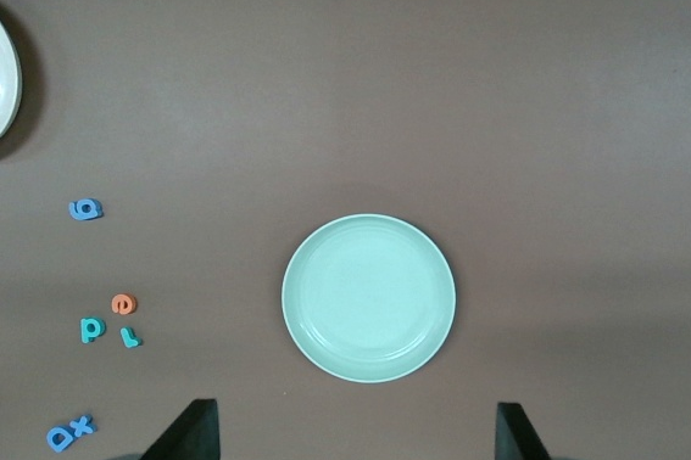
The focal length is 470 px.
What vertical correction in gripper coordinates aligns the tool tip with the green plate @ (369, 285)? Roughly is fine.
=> 4cm down
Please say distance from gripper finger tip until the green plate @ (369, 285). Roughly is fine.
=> 39cm
